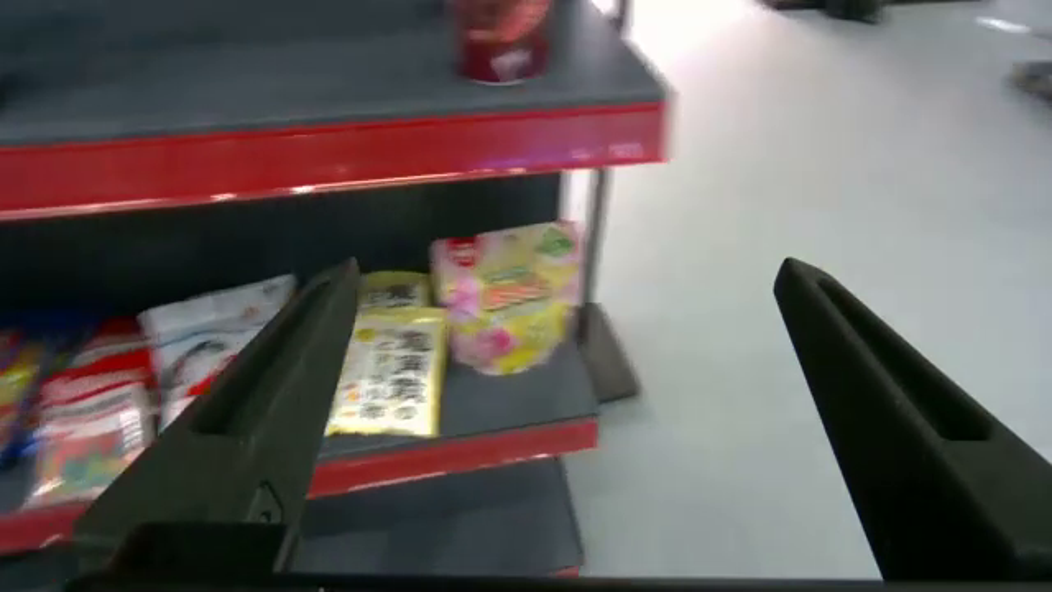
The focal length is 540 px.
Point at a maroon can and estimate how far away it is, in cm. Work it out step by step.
Position in the image: (498, 66)
Endpoints: (461, 41), (546, 41)
Span in pixels = 546 - 461 = 85 px
True span ≈ 5.7 cm
Distance from the camera = focal length × true span / span in pixels = 540 × 5.7 / 85 = 36.2 cm
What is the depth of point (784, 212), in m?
1.87
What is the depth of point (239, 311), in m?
0.71
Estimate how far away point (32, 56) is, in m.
0.40
